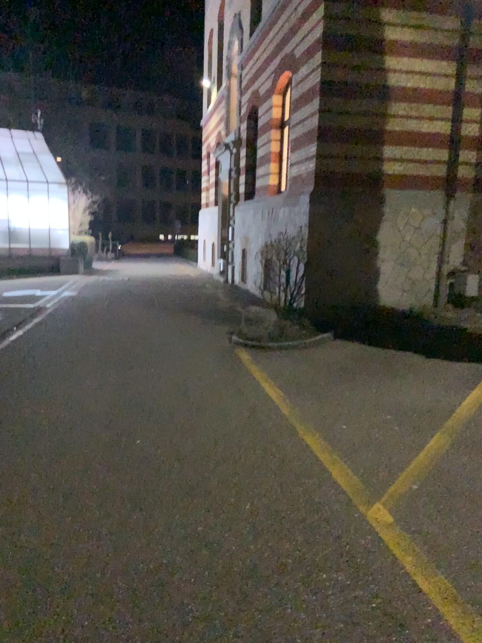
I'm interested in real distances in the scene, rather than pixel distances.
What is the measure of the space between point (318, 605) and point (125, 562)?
934mm

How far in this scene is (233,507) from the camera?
10.1 feet

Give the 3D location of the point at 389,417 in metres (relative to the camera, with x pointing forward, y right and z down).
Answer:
(4.53, 1.27, 0.87)

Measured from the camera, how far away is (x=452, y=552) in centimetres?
262

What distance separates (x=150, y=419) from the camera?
4.55m

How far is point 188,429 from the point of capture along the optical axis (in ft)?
14.2

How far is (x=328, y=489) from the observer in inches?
129

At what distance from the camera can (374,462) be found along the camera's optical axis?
368cm

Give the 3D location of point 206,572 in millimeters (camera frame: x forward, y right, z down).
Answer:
(2484, -159, 1202)

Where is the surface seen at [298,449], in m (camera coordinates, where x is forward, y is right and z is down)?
(3.88, 0.43, 0.98)

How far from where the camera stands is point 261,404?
16.3 ft

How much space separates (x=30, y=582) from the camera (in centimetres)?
242

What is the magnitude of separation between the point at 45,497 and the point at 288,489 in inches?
58.1

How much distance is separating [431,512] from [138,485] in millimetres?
1766

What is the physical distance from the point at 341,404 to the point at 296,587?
2.62 metres

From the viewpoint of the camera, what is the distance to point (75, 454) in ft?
12.6
